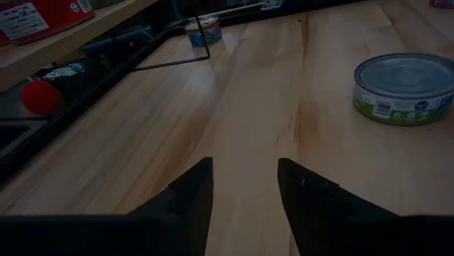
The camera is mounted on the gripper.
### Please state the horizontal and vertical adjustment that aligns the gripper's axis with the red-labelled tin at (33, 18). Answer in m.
0.182 metres to the left / 0.079 metres up.

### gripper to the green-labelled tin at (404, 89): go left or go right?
Right.

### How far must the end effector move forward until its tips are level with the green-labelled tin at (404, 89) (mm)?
107 millimetres.

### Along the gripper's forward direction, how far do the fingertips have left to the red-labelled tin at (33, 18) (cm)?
12.5 centimetres.

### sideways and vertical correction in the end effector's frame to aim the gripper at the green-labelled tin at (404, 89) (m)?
0.146 metres to the right / 0.020 metres up.

